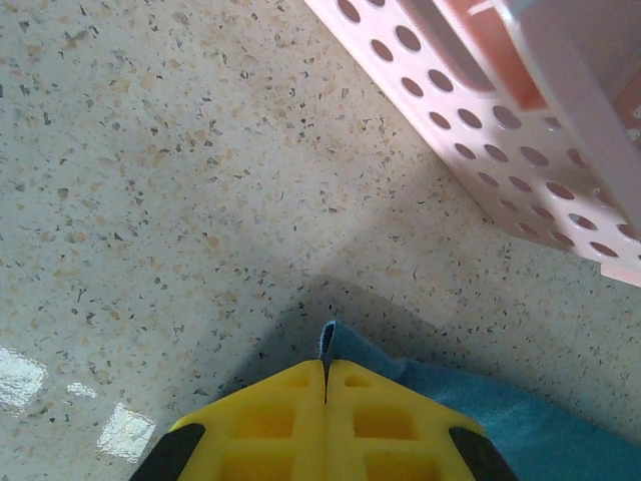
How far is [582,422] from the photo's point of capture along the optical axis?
8.88 inches

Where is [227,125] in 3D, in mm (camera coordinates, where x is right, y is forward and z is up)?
(-31, 129, 38)

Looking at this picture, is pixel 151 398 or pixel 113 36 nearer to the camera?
pixel 113 36

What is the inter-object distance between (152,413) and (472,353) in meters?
0.14

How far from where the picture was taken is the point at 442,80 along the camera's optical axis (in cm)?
10.7

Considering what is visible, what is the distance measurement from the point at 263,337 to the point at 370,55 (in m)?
0.10

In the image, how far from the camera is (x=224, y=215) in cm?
13.4

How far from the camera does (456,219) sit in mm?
169

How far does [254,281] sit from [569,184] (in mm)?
103

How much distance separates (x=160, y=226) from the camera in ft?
0.42

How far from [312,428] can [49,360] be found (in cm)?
10.6

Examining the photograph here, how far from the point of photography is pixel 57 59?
0.358 ft

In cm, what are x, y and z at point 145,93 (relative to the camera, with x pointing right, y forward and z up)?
(-5.3, 11.8, 4.5)

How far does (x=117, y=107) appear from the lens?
0.383 ft

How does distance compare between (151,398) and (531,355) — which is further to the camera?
(531,355)

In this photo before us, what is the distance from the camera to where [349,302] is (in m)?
0.16

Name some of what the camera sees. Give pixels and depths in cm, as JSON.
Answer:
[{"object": "slate-blue t-shirt", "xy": [481, 411], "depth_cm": 18.2}, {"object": "pink basket", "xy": [521, 150], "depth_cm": 10.7}, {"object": "bare table", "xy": [151, 150], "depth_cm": 12.2}]

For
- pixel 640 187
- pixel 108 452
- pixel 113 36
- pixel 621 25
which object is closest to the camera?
pixel 640 187
